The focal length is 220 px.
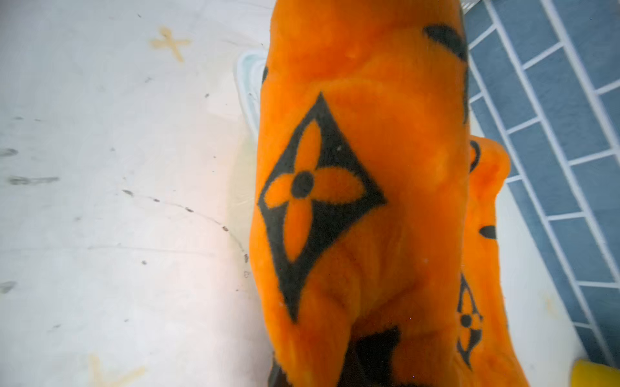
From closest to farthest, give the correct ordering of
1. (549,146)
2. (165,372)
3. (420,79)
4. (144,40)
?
(420,79)
(165,372)
(144,40)
(549,146)

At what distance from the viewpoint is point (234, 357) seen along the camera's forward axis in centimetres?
12.2

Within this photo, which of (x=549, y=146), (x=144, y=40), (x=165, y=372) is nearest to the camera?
(x=165, y=372)

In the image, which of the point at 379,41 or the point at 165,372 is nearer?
the point at 379,41

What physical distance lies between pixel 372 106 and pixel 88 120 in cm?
15.0

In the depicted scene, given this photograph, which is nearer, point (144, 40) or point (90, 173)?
point (90, 173)

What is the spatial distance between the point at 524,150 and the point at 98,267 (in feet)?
1.473

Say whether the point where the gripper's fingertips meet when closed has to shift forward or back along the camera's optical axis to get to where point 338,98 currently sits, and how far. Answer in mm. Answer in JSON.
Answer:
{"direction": "back", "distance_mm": 25}

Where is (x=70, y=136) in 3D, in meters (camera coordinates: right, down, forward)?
(-0.126, -0.031, 0.113)

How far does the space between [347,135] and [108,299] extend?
13.3 centimetres

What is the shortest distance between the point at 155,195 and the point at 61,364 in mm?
78

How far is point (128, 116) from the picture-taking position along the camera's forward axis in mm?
126

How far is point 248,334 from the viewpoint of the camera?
0.419ft

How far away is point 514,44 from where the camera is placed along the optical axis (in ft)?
0.886

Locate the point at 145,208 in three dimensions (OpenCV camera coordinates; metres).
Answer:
(-0.092, 0.004, 0.120)

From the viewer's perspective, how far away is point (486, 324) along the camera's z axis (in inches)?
7.51

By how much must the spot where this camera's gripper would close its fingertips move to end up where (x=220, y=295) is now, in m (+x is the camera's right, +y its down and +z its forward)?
(-0.054, 0.001, 0.031)

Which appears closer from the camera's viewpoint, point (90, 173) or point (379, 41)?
point (379, 41)

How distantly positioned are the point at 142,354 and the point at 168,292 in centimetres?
2.7

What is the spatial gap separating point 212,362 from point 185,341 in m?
0.018

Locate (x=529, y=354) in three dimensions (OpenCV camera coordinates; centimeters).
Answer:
(24.2, 16.1, 24.0)

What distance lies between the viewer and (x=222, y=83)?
0.155 meters

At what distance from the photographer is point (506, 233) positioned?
0.905ft

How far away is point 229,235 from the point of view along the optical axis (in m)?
0.135

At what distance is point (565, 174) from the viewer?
273mm

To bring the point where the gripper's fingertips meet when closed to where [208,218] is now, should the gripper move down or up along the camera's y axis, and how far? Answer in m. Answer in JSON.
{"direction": "up", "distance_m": 0.040}

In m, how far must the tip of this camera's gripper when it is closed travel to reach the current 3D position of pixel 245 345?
0.057
